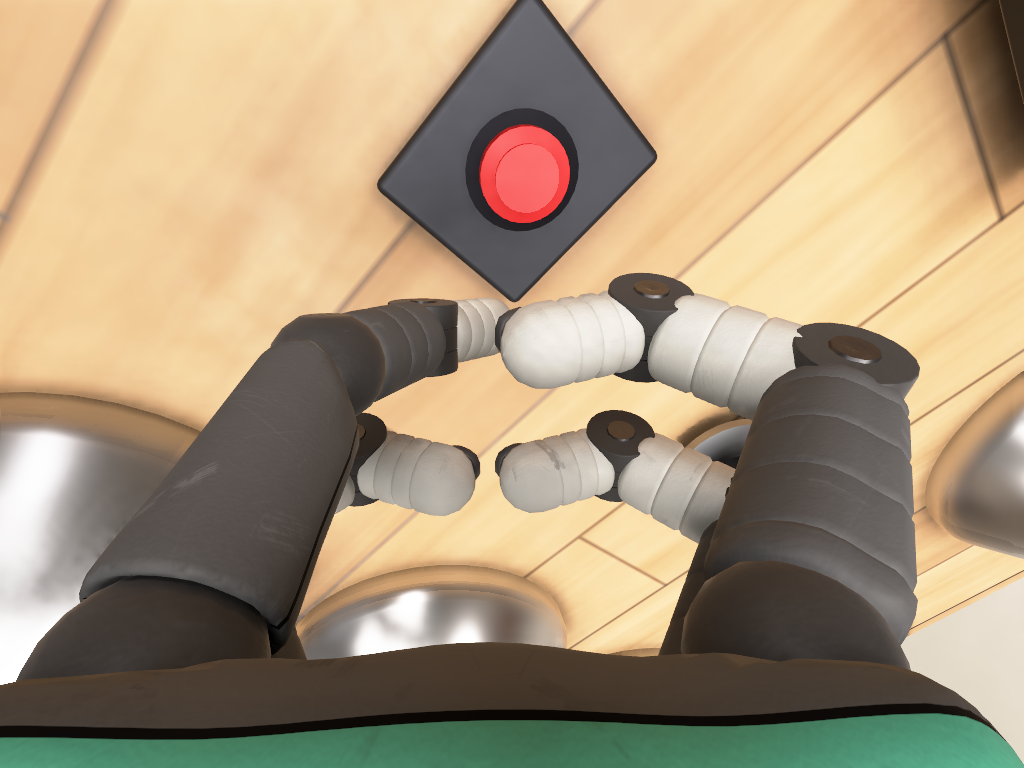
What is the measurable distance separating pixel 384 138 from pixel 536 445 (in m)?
0.174

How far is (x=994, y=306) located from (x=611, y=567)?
1.115 ft

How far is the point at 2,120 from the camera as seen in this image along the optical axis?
19.3 centimetres

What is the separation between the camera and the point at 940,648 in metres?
1.839

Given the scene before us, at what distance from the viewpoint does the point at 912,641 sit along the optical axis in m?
1.904

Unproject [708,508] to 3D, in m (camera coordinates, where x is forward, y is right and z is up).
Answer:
(0.101, 0.041, -0.026)

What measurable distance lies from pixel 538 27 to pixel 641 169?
7.4cm

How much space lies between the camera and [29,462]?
9.34 inches

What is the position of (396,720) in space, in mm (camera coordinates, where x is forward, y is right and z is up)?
(30, -7, -21)

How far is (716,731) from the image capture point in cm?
3.1

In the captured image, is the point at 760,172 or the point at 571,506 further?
the point at 571,506

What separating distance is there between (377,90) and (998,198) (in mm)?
351

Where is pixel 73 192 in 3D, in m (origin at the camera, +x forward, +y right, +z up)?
(0.211, -0.189, 0.083)

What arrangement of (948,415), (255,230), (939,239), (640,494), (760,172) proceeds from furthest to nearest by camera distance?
1. (948,415)
2. (939,239)
3. (760,172)
4. (255,230)
5. (640,494)

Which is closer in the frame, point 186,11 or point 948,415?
point 186,11

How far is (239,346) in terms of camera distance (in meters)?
0.262

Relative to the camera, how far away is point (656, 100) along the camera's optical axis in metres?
0.227

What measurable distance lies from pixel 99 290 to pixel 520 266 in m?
0.204

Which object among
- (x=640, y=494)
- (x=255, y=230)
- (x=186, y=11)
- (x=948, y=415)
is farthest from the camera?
(x=948, y=415)

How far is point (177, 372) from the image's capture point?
0.265 meters

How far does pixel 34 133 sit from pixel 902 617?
0.301 metres

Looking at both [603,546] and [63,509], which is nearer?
[63,509]

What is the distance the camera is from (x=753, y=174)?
254 mm
